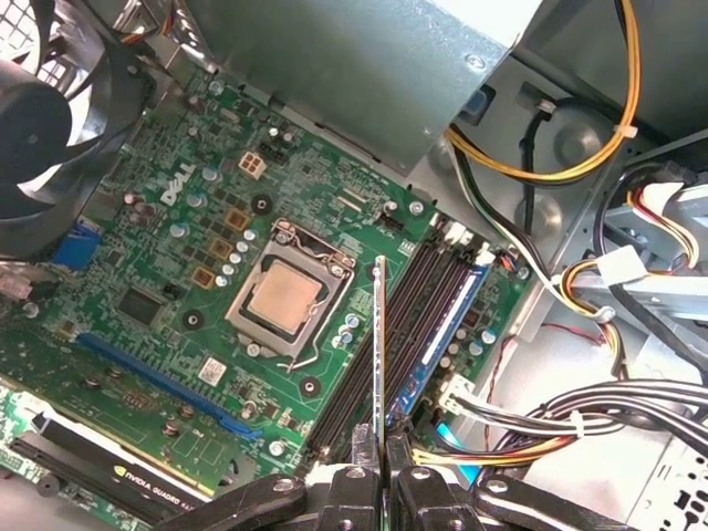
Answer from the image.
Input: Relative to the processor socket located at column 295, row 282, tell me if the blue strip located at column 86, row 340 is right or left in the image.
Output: Left
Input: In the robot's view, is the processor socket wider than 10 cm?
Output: No
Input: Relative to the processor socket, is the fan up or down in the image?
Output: Up
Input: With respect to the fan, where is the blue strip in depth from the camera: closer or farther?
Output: Farther
